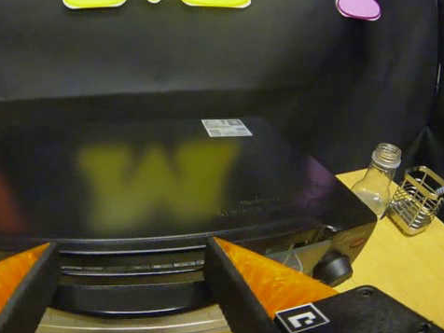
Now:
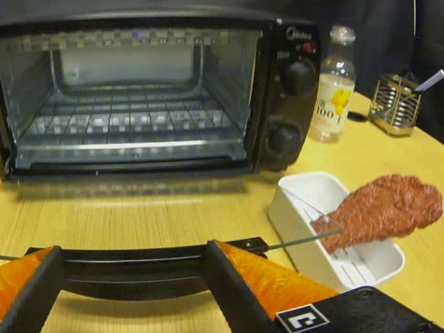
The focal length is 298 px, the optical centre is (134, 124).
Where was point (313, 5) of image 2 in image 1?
[339, 69]
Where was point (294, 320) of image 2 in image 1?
on the gripper
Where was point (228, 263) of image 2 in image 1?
on the gripper
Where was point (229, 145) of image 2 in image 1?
hidden
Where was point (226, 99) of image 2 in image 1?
hidden
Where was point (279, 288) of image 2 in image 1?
on the gripper
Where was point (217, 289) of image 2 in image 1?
on the gripper
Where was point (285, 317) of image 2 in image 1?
on the gripper
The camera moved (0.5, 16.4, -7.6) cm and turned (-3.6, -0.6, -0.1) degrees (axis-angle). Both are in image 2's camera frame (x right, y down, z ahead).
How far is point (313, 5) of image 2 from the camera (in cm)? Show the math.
Same point in image 1: (339, 69)
Lens distortion: too large to triangulate
Estimated depth ≈ 57.6 cm
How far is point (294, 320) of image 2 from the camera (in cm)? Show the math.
Same point in image 1: it moves with the camera, so can't triangulate
Estimated depth ≈ 6.0 cm
